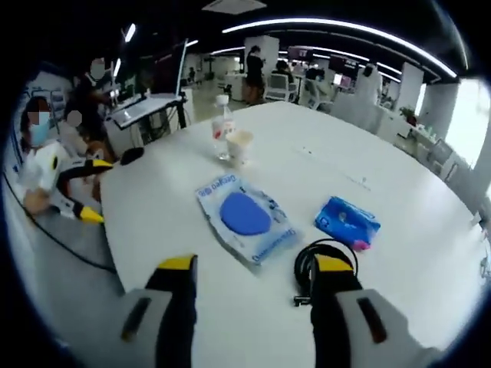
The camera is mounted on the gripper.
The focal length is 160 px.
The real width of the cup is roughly 5.4 centimeters.
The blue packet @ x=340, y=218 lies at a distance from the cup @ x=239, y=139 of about 29.0 centimeters.
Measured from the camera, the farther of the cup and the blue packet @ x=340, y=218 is the cup.
